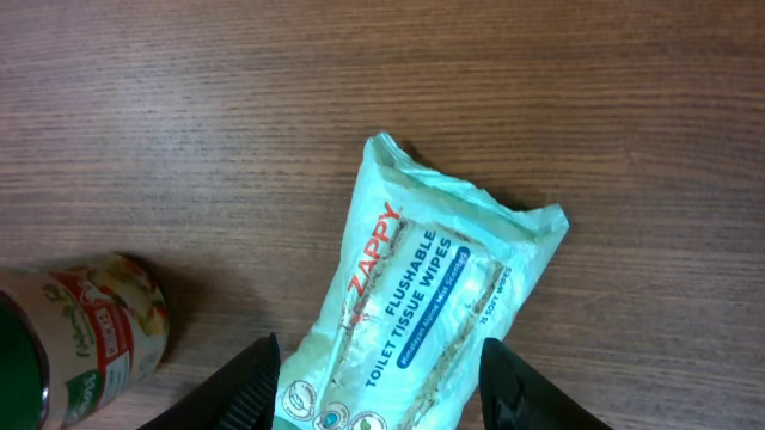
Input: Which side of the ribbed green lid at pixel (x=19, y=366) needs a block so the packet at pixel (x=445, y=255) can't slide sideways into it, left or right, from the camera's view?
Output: right
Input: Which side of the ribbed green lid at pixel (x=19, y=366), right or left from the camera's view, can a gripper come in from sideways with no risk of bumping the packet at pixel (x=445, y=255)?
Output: left
